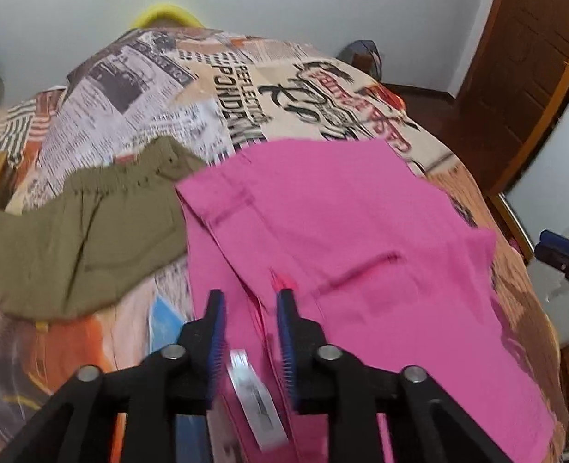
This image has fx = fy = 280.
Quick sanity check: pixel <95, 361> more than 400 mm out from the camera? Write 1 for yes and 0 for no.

0

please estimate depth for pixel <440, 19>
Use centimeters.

about 128.7 cm

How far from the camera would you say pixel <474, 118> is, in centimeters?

about 170.7 cm

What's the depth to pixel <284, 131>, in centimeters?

about 35.7 cm

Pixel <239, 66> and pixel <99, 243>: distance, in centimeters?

about 41.7 cm

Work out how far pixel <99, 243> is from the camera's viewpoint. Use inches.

about 10.7 in

